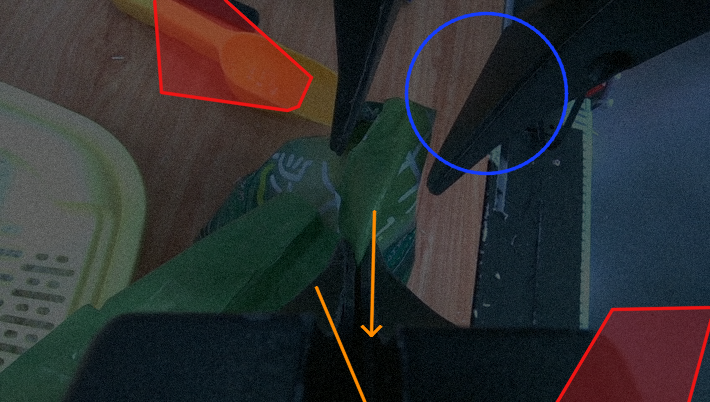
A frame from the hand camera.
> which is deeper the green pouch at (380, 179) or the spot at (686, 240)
spot at (686, 240)
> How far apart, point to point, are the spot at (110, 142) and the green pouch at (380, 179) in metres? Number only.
0.180
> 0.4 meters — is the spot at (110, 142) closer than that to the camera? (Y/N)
Y
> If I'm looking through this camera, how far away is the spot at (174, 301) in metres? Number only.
0.117
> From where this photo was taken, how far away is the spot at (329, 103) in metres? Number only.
0.300
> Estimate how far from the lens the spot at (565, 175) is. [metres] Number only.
0.400
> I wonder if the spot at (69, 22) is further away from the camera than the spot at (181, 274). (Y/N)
Y
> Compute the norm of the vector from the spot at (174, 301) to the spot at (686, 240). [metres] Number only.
0.546
